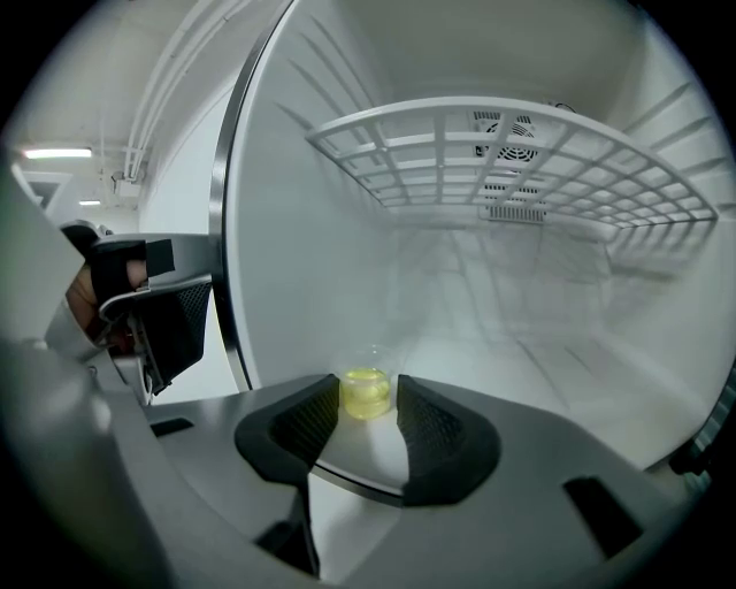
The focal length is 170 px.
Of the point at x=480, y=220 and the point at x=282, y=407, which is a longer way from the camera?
point at x=480, y=220
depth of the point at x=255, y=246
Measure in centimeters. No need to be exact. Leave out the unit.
6
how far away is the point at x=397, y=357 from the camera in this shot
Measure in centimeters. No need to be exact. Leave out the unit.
16
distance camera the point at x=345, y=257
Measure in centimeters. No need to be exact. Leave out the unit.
13
